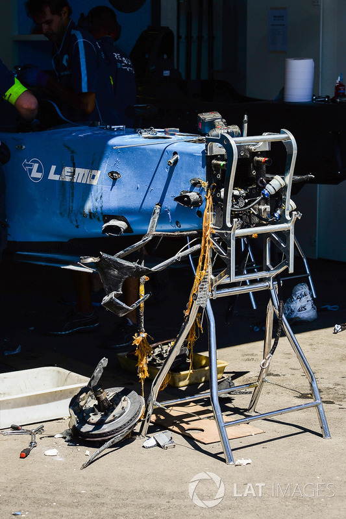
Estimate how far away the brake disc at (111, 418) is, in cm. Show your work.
Edges: (69, 407), (143, 407)
Real size ≈ 34.2 cm
Size in pixels = 143 - 69 = 74 px
Focal length ≈ 1270 px
Depth = focal length × real size / size in pixels = 1270 × 34.2 / 74 = 586.9 cm
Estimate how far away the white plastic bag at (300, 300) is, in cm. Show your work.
Edges: (301, 283), (302, 322)
Real size ≈ 27.9 cm
Size in pixels = √((302 - 301)² + (322 - 283)²) = 39 px
Depth = focal length × real size / size in pixels = 1270 × 27.9 / 39 = 908.5 cm
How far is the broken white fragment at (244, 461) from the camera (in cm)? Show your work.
Edges: (234, 462), (251, 462)
Real size ≈ 7.3 cm
Size in pixels = 251 - 234 = 17 px
Depth = focal length × real size / size in pixels = 1270 × 7.3 / 17 = 545.4 cm
